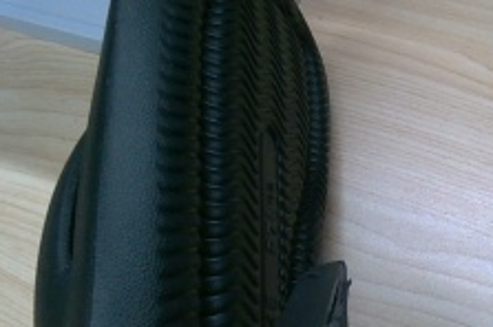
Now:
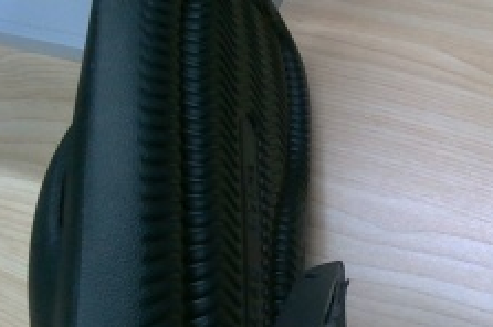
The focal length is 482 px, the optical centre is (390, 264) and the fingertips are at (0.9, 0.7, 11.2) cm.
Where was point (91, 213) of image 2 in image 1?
[106, 223]
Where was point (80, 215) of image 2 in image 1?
[94, 228]
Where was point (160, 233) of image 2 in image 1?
[177, 246]
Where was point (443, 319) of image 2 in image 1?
out of view
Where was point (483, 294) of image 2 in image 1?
out of view
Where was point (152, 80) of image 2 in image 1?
[172, 80]
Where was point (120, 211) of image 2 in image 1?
[137, 221]
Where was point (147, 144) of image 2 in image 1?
[165, 151]
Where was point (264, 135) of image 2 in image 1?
[283, 148]
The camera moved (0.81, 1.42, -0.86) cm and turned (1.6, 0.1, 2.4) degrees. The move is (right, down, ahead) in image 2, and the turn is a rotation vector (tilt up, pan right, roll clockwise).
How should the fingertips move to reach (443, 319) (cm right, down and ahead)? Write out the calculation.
Match in image 1: out of view, so can't triangulate
Estimated depth ≈ 20.4 cm
Right of the camera = (x - centre x) * depth / focal length = (443 - 390) * 20.4 / 482 = 2.2 cm
Down from the camera = (y - centre y) * depth / focal length = (319 - 264) * 20.4 / 482 = 2.3 cm
Offset = (right, down, depth) - fingertips = (2.2, 2.3, 20.4) - (0.9, 0.7, 11.2) = (1.3, 1.6, 9.2) cm
Is that point where the fingertips would close? no
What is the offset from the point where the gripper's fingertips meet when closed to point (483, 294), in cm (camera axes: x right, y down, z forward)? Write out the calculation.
Match in image 1: out of view, so can't triangulate
Estimated depth ≈ 20.6 cm
Right of the camera = (x - centre x) * depth / focal length = (483 - 390) * 20.6 / 482 = 4.0 cm
Down from the camera = (y - centre y) * depth / focal length = (294 - 264) * 20.6 / 482 = 1.3 cm
Offset = (right, down, depth) - fingertips = (4.0, 1.3, 20.6) - (0.9, 0.7, 11.2) = (3.1, 0.6, 9.4) cm
Is that point where the fingertips would close? no
